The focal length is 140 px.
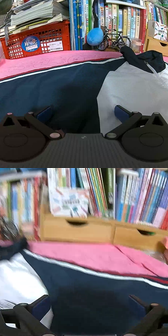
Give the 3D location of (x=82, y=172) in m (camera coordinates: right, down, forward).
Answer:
(-0.008, -0.280, 0.433)

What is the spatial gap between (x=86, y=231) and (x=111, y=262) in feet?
0.44

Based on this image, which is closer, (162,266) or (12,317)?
(12,317)

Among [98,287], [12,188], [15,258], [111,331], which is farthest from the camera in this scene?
[12,188]

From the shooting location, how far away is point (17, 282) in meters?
0.23

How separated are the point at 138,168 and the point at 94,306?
459 millimetres

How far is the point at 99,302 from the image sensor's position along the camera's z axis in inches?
8.75

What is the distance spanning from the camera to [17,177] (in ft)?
1.31

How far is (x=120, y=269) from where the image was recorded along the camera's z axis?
0.34 metres

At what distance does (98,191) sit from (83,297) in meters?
0.37

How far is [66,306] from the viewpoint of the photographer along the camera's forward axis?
0.21 m

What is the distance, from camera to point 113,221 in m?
0.45

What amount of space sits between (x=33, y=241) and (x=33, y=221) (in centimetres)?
7.1

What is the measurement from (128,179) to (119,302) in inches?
14.84

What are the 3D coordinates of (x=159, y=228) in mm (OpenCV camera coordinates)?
(271, -89, 450)

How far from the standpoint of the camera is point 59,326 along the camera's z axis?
17.5 cm

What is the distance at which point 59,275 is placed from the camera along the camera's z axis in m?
0.27

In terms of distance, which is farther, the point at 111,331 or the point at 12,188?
the point at 12,188

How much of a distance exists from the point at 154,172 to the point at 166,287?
39.1 centimetres

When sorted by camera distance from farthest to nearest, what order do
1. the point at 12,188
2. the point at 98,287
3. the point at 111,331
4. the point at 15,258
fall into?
the point at 12,188 → the point at 15,258 → the point at 98,287 → the point at 111,331

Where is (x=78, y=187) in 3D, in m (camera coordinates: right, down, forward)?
(-0.020, -0.229, 0.456)

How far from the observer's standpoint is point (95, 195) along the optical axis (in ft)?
1.51

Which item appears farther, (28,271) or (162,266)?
(162,266)
